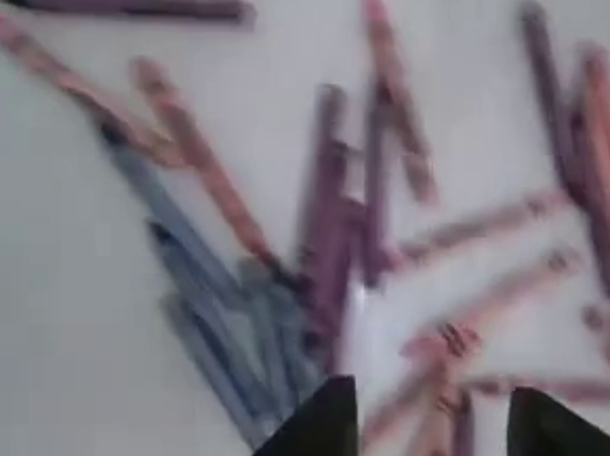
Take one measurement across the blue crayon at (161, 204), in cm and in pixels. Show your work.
Physical size ≈ 9.1 cm
Edges: (100, 122), (237, 306)
Size in the image = √((237 − 100)² + (306 − 122)²) = 229 px
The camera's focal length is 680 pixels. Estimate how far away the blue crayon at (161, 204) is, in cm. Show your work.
Distance = focal length × physical size / size in the image = 680 × 9.1 / 229 = 27.0 cm
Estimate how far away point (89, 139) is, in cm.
26.9
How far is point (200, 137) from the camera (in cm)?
27.8
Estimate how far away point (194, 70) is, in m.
0.277
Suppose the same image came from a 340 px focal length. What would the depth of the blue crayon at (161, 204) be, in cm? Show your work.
Distance = focal length × physical size / size in the image = 340 × 9.1 / 229 = 13.5 cm
